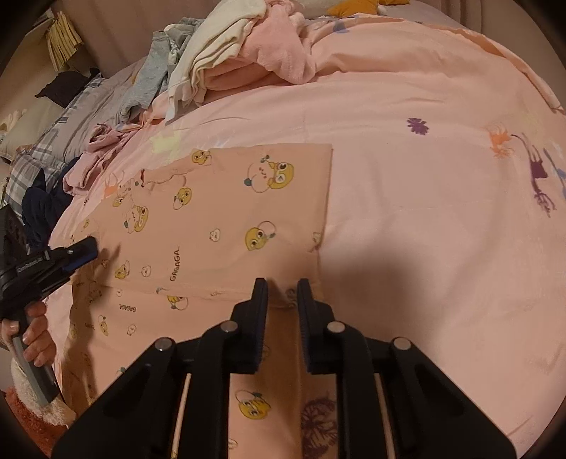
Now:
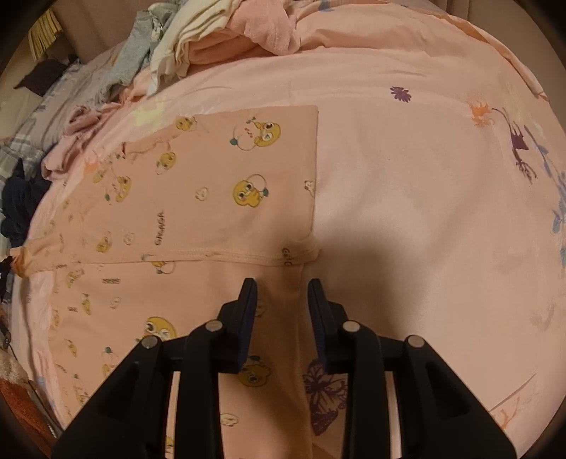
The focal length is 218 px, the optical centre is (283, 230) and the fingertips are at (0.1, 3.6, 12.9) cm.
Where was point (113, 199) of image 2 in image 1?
[132, 227]
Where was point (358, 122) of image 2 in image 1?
[372, 162]
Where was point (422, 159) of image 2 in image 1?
[437, 201]
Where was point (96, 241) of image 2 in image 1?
[115, 267]
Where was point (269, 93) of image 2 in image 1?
[283, 127]
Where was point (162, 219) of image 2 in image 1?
[177, 256]
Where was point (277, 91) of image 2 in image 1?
[291, 125]
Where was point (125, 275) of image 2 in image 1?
[141, 304]
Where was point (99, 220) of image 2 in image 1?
[117, 246]
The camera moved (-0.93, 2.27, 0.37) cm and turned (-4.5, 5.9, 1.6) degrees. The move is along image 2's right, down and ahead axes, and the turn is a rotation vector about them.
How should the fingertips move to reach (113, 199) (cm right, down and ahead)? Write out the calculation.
Match in image 1: (132, 227)
Lens distortion: too large to triangulate
Depth ≈ 19.9 cm
Right of the camera ≈ -20.3 cm
Down from the camera ≈ -3.8 cm
Offset = (right, down, depth) - fingertips = (-20.3, -3.8, 19.9) - (0.1, 3.6, 12.9) = (-20.4, -7.4, 7.0) cm
If I closed now, would that point be between the fingertips? no
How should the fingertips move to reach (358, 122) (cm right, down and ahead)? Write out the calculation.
Match in image 1: (372, 162)
Lens distortion: too large to triangulate
Depth ≈ 17.3 cm
Right of the camera ≈ 6.8 cm
Down from the camera ≈ -9.9 cm
Offset = (right, down, depth) - fingertips = (6.8, -9.9, 17.3) - (0.1, 3.6, 12.9) = (6.7, -13.5, 4.4) cm
If I closed now, would that point be between the fingertips? no
